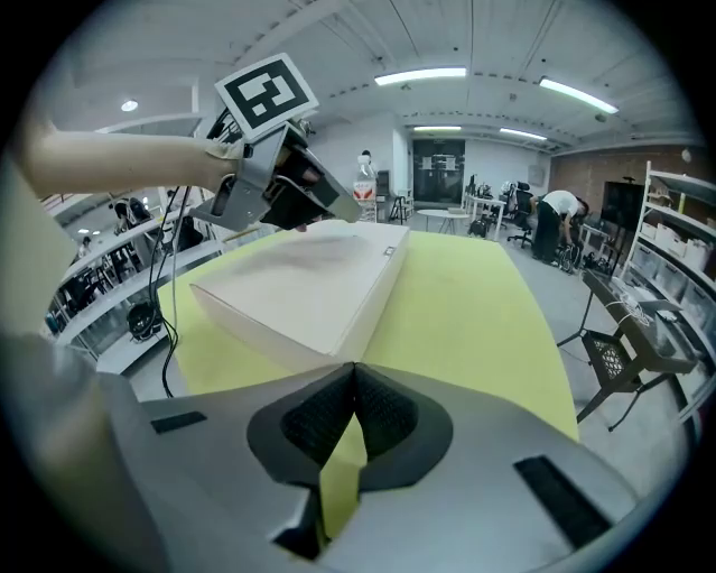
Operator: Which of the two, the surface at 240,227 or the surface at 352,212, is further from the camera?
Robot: Comparing the surface at 240,227 with the surface at 352,212, the object at greater depth is the surface at 352,212.
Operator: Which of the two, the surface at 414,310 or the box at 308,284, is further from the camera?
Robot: Comparing the surface at 414,310 with the box at 308,284, the object at greater depth is the surface at 414,310.
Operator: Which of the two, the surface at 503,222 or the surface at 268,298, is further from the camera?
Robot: Comparing the surface at 503,222 with the surface at 268,298, the object at greater depth is the surface at 503,222.
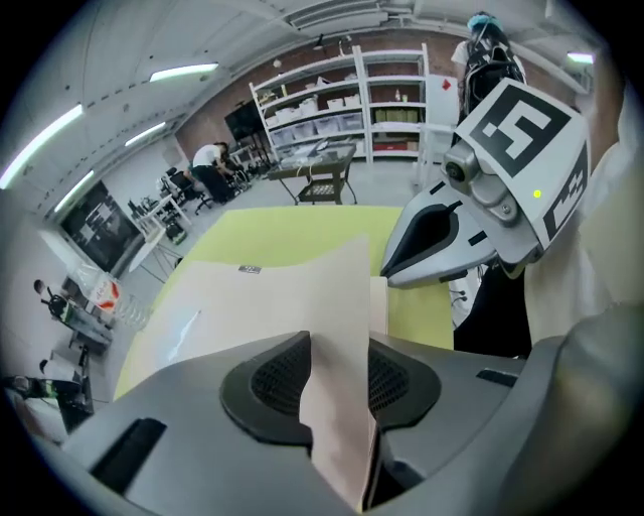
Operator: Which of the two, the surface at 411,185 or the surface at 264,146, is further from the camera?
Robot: Comparing the surface at 411,185 with the surface at 264,146, the object at greater depth is the surface at 264,146.
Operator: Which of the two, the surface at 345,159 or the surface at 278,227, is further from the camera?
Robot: Comparing the surface at 345,159 with the surface at 278,227, the object at greater depth is the surface at 345,159.
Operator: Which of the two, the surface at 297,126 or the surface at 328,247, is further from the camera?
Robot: Comparing the surface at 297,126 with the surface at 328,247, the object at greater depth is the surface at 297,126.
